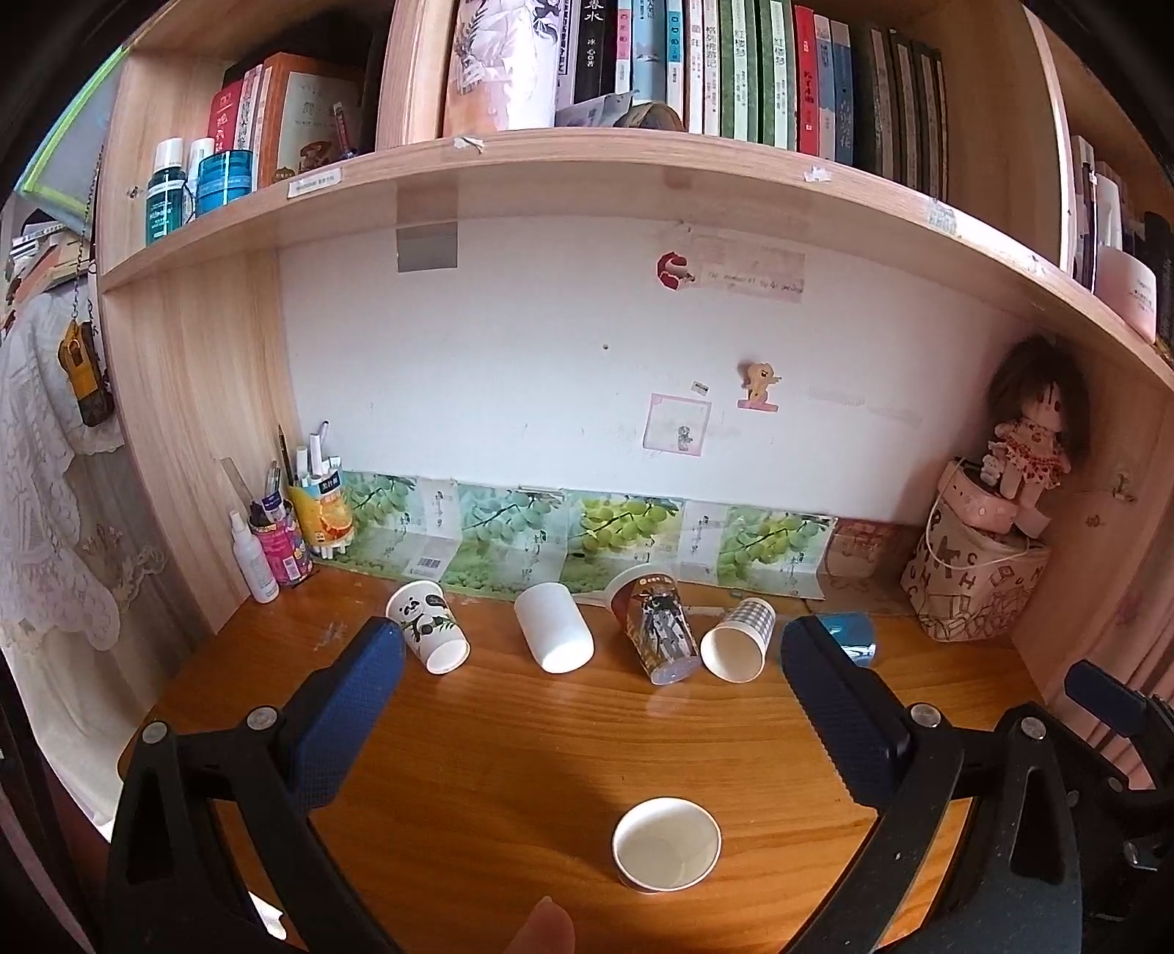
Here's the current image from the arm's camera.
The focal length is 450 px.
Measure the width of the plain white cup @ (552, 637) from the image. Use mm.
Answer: 65
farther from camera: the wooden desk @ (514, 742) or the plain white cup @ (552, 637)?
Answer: plain white cup
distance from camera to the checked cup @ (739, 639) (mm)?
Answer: 439
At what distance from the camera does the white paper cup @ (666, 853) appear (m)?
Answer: 0.28
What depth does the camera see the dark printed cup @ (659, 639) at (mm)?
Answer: 427
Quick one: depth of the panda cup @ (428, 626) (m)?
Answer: 0.43
